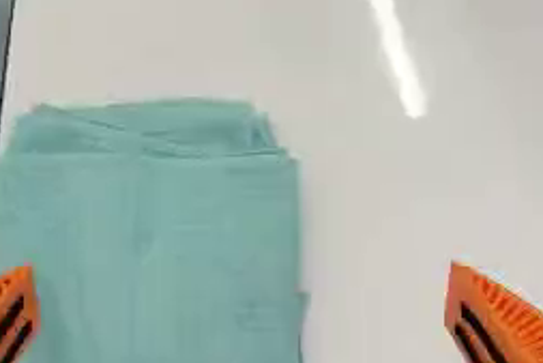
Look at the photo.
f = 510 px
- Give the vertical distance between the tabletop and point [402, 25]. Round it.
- Relative to the tabletop, the height of point [402, 25] is 0 centimetres.
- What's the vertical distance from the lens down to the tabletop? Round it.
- The camera is 26 centimetres above the tabletop.
